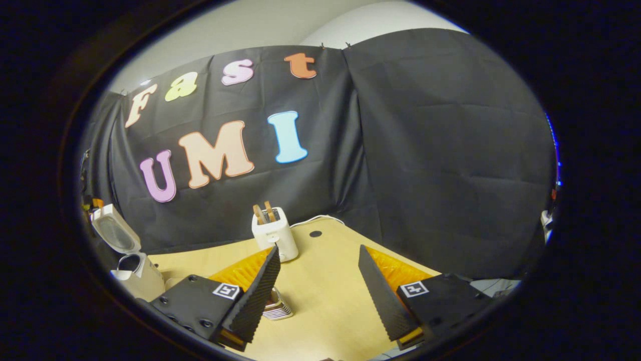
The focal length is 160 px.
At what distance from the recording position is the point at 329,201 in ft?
2.881

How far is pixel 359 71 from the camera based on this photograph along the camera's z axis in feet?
2.576

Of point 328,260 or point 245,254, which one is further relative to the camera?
point 245,254

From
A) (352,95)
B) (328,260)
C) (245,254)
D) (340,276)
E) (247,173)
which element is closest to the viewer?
(340,276)

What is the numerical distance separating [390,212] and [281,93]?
1.017m

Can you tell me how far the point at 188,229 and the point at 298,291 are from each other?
71.2cm

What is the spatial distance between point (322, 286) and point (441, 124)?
84.4 cm

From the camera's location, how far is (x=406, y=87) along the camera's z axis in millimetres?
583

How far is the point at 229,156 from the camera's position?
0.697 metres

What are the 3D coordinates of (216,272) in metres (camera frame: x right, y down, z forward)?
(-0.400, 0.385, 0.443)

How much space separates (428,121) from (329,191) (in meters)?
0.667

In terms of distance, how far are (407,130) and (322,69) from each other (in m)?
0.739

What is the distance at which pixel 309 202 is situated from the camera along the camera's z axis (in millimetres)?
835

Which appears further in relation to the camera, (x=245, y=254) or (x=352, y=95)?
(x=352, y=95)

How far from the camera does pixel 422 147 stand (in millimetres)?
630

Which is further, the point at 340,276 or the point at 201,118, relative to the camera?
the point at 201,118

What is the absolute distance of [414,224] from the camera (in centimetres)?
73.6

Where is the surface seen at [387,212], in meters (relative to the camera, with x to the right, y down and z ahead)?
(0.412, 0.185, 0.886)

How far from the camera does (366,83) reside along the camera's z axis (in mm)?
777

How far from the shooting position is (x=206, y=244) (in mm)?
680

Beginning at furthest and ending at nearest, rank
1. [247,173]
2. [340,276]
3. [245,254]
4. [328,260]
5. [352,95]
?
[352,95] > [247,173] > [245,254] > [328,260] > [340,276]

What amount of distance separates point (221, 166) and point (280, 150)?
1.043ft

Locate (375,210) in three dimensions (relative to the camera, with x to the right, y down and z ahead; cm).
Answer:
(36.0, 18.5, 96.1)
